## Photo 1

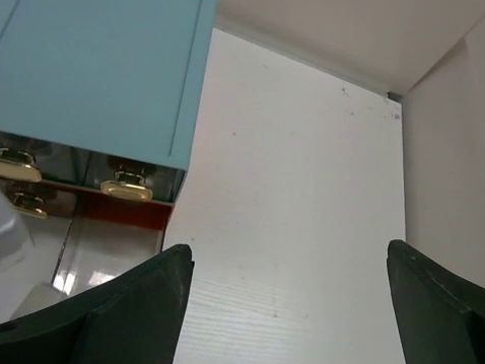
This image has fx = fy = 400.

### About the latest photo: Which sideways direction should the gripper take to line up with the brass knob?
left

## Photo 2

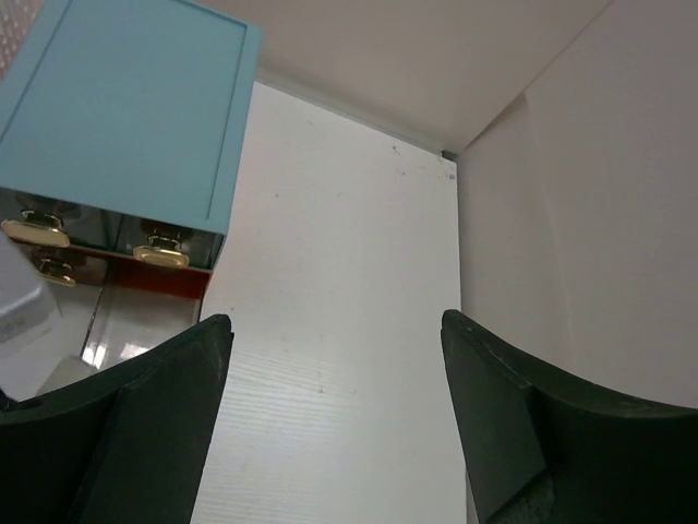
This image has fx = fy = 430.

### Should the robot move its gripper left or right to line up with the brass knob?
left

